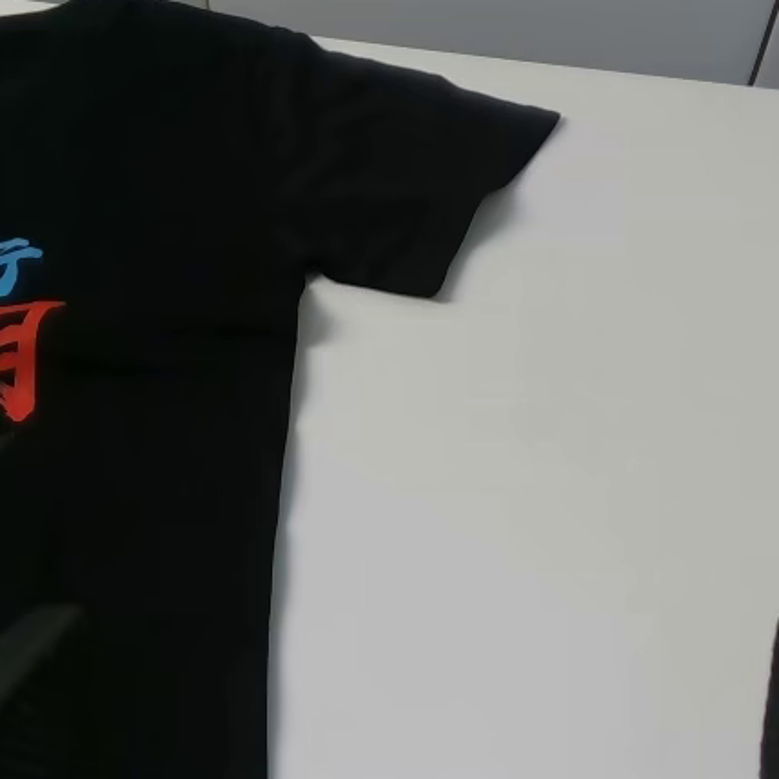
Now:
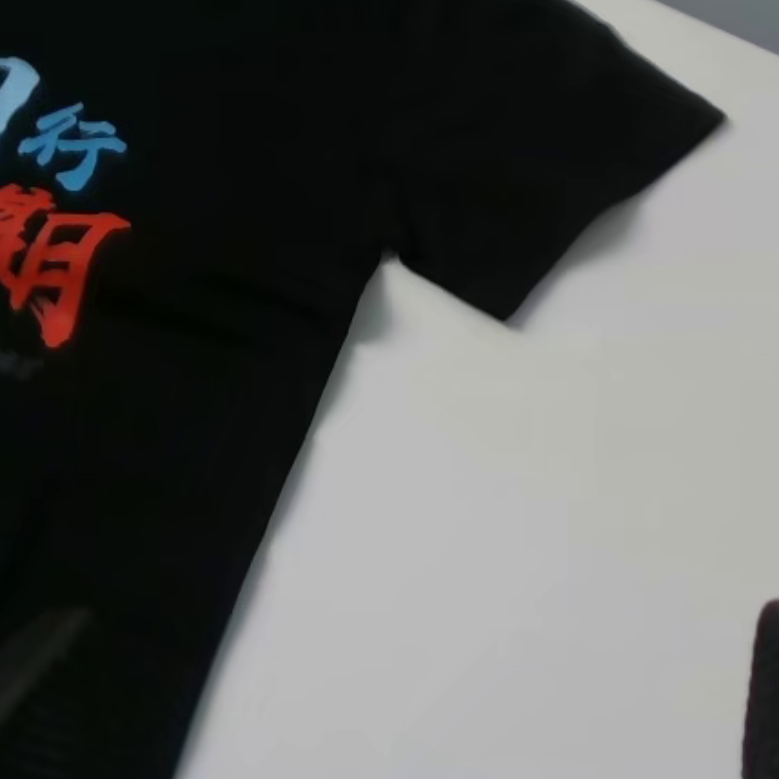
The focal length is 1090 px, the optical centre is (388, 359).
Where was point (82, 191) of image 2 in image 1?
[11, 294]
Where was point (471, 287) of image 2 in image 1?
[394, 281]
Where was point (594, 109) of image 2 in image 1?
[449, 134]
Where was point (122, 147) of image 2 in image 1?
[39, 253]
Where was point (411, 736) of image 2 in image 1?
[479, 648]
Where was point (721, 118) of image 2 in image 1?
[558, 118]
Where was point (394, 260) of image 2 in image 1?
[319, 278]
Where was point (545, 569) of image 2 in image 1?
[548, 477]
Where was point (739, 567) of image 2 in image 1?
[718, 430]
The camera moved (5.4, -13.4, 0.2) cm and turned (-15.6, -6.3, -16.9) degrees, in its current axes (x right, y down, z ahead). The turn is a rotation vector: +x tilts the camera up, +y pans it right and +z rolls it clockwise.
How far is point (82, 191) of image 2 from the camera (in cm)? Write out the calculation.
Same point in image 1: (11, 294)
Lens distortion: small
With the camera's turn undone = (11, 294) rotated by (15.6, 6.3, 16.9) degrees = (200, -102)
Parallax in y = -102 - 191 = -293 px
Pixels from centre = -102 - 359 = -461 px
Depth = (focal length * move down - pixels from centre * move ahead) / parallax = (1090 * (-13.4) - (-461) * 0.2) / (-293) = (-14606 - (-92.2)) / (-293) = -14513.8 / (-293) = 49.5 cm
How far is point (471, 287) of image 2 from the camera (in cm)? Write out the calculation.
Same point in image 1: (394, 281)
Lens distortion: small
With the camera's turn undone = (394, 281) rotated by (15.6, 6.3, 16.9) degrees = (587, -5)
Parallax in y = -5 - 287 = -292 px
Pixels from centre = -5 - 359 = -364 px
Depth = (focal length * move down - pixels from centre * move ahead) / parallax = (1090 * (-13.4) - (-364) * 0.2) / (-292) = (-14606 - (-72.8)) / (-292) = -14533.2 / (-292) = 49.8 cm
